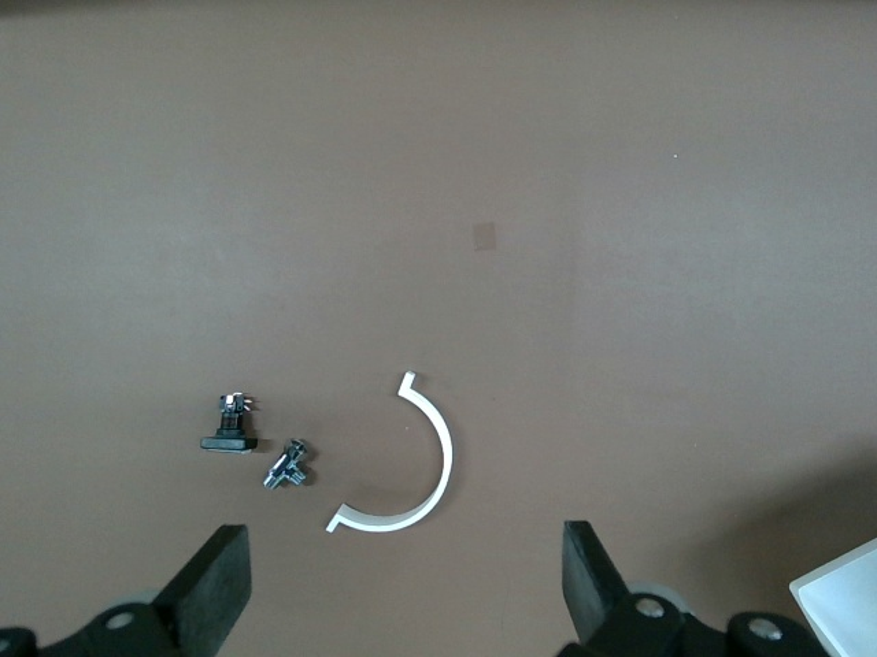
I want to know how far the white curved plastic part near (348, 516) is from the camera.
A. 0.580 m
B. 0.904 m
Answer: A
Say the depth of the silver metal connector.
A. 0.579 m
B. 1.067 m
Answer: A
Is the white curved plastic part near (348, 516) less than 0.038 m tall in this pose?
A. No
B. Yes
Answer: B
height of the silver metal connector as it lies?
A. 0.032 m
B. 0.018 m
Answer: B
